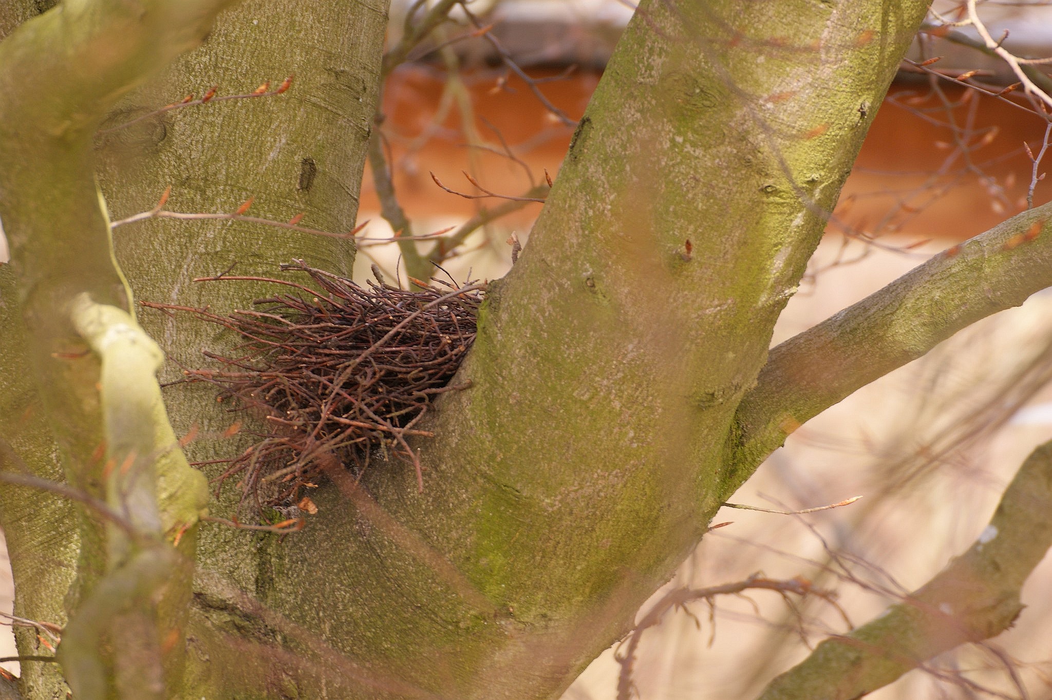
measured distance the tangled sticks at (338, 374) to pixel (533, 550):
0.26m
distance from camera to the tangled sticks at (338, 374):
1.22m
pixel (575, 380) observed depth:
1.07m
